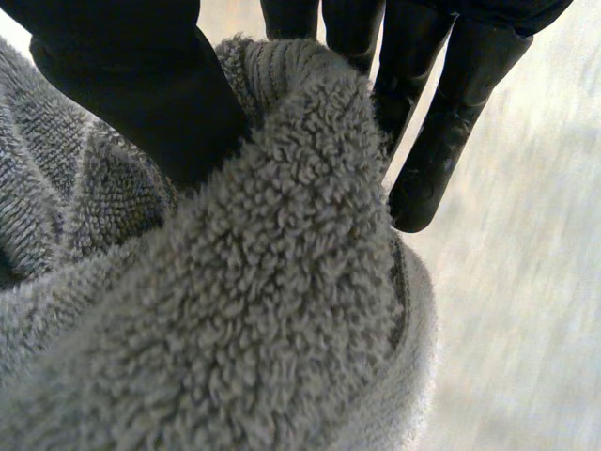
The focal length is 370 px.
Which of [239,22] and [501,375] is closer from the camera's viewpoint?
[501,375]

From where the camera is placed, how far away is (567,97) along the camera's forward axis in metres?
0.526

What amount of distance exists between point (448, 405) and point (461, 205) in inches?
11.23

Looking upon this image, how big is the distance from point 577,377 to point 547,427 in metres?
0.076

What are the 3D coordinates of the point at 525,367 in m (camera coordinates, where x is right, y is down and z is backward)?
(0.306, 0.195, -0.492)

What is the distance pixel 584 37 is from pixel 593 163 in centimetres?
18.9

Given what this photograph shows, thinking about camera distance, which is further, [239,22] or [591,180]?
[239,22]

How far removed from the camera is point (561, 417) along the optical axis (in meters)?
0.471

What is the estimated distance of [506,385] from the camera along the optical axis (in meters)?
0.495

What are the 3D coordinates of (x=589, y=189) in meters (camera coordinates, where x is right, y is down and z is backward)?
(0.399, -0.045, -0.500)

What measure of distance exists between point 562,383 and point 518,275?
14.5 centimetres

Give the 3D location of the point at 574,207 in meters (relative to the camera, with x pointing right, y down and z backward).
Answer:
(0.380, -0.021, -0.503)

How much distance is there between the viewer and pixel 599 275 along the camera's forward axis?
0.481 metres

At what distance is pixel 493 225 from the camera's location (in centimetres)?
53.0

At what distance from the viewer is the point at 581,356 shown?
47.5cm

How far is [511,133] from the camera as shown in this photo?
54.2 centimetres

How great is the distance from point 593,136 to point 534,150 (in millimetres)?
74

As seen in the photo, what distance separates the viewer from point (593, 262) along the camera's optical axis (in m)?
0.485

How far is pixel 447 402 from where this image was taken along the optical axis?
0.514 metres

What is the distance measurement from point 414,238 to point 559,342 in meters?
0.229
